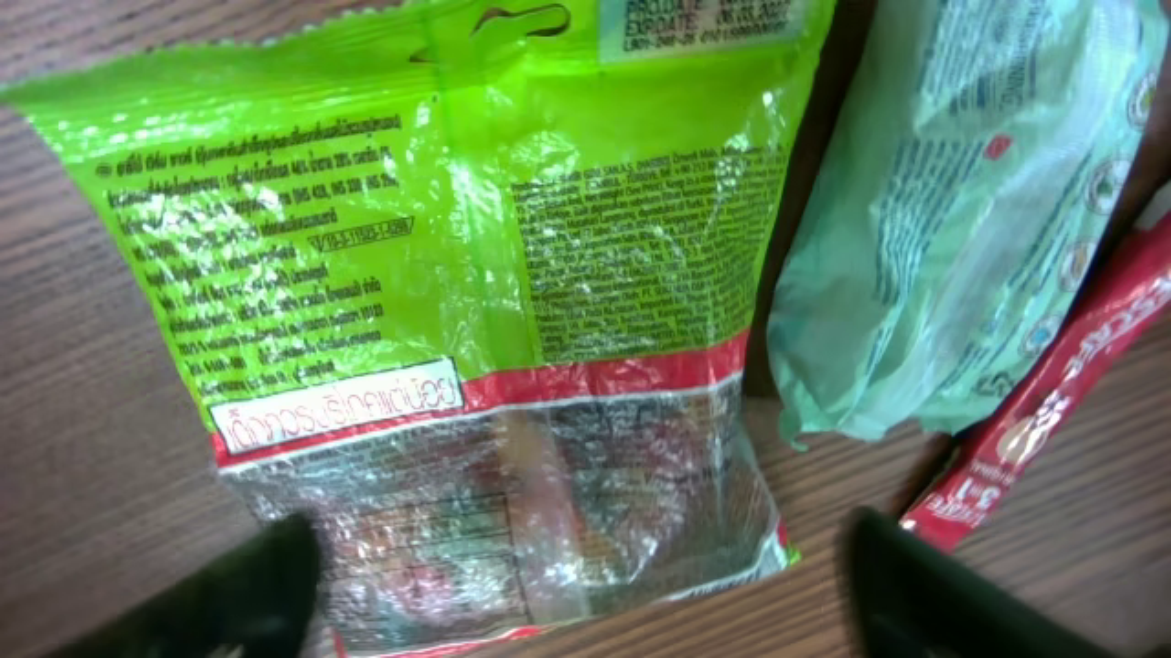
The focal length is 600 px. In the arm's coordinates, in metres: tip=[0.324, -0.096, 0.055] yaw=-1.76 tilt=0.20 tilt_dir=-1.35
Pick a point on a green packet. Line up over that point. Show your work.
Green packet: at (436, 198)
Going straight down, the gripper lands at: (550, 421)
Offset right in the image ≈ -0.021 m
Offset up in the image ≈ 0.049 m
Image right, in the arm's axes = (cos(yaw), sin(yaw)) = (cos(-1.76), sin(-1.76)) = (-0.188, -0.982)
Image up, in the arm's axes = (-sin(yaw), cos(yaw)) = (0.982, -0.188)
Move = offset right * image right + offset up * image up = -0.021 * (-0.188, -0.982) + 0.049 * (0.982, -0.188) = (0.052, 0.011) m
New position = tip + move = (0.324, -0.096) + (0.052, 0.011) = (0.376, -0.085) m
Length of the move = sqrt(0.052^2 + 0.011^2) = 0.053 m
Lined up already (within 0.02 m)? 0.053 >= 0.02, so no
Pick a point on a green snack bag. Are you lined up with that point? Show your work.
Green snack bag: at (990, 130)
Going straight down, the gripper lands at: (550, 421)
Offset right in the image ≈ 0.092 m
Offset up in the image ≈ 0.061 m
Image right, in the arm's axes = (cos(yaw), sin(yaw)) = (cos(-1.76), sin(-1.76)) = (-0.188, -0.982)
Image up, in the arm's axes = (-sin(yaw), cos(yaw)) = (0.982, -0.188)
Move = offset right * image right + offset up * image up = 0.092 * (-0.188, -0.982) + 0.061 * (0.982, -0.188) = (0.043, -0.102) m
New position = tip + move = (0.324, -0.096) + (0.043, -0.102) = (0.367, -0.198) m
Length of the move = sqrt(0.043^2 + (-0.102)^2) = 0.111 m
Lined up (within 0.02 m)? 0.111 >= 0.02, so no
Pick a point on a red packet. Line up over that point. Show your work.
Red packet: at (1128, 295)
Going straight down, the gripper lands at: (550, 421)
Offset right in the image ≈ 0.177 m
Offset up in the image ≈ 0.013 m
Image right, in the arm's axes = (cos(yaw), sin(yaw)) = (cos(-1.76), sin(-1.76)) = (-0.188, -0.982)
Image up, in the arm's axes = (-sin(yaw), cos(yaw)) = (0.982, -0.188)
Move = offset right * image right + offset up * image up = 0.177 * (-0.188, -0.982) + 0.013 * (0.982, -0.188) = (-0.021, -0.176) m
New position = tip + move = (0.324, -0.096) + (-0.021, -0.176) = (0.303, -0.272) m
Length of the move = sqrt((-0.021)^2 + (-0.176)^2) = 0.177 m
Lined up already (within 0.02 m)? 0.177 >= 0.02, so no
